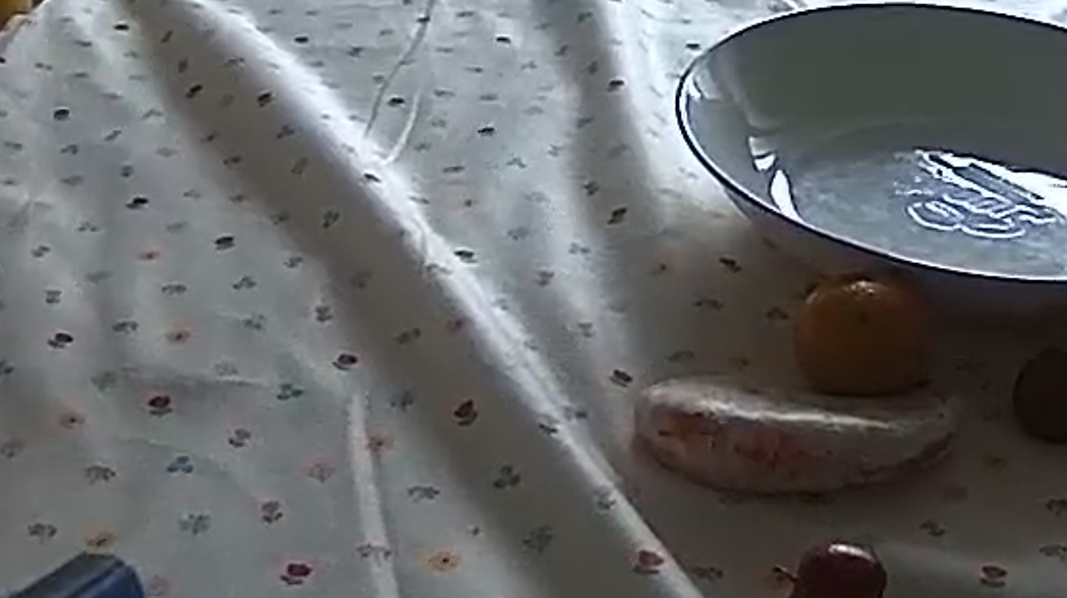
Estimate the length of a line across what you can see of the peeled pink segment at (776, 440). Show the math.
True size: about 8.1 cm
Opposite edges: (636, 431), (943, 451)
Size in the image = sqrt((943 - 636)^2 + (451 - 431)^2) = 308 px
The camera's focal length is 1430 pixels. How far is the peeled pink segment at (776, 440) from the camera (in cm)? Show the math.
Depth = focal length * true size / size in the image = 1430 * 8.1 / 308 = 37.6 cm
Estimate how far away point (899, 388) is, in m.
0.388
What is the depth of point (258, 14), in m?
0.628
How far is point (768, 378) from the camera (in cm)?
40.1
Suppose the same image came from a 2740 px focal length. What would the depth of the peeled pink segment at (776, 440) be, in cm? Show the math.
Depth = focal length * true size / size in the image = 2740 * 8.1 / 308 = 72.1 cm
